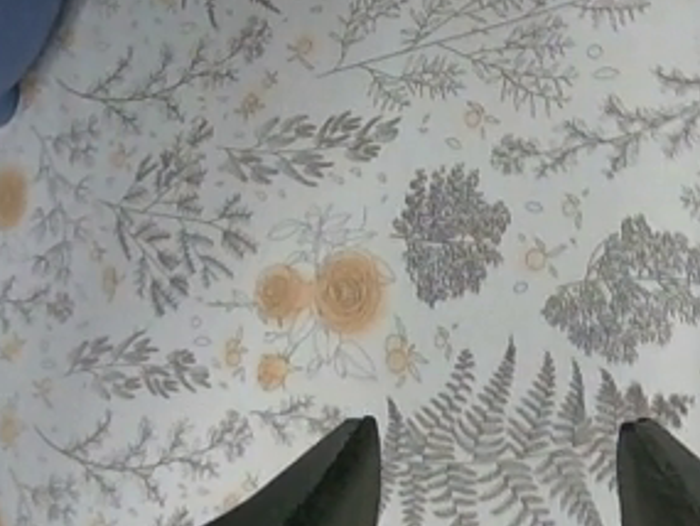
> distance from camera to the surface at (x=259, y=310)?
about 49.1 centimetres
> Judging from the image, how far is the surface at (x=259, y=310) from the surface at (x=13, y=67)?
about 22.0 centimetres
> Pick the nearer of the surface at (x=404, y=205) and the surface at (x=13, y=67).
the surface at (x=404, y=205)
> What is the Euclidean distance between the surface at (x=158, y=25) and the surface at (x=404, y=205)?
about 19.8 centimetres
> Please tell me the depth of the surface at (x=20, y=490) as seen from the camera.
about 57.8 centimetres
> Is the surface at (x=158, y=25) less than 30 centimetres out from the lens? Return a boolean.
false
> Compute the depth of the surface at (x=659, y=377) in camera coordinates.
about 36.7 centimetres
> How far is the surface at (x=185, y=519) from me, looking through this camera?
about 50.3 centimetres
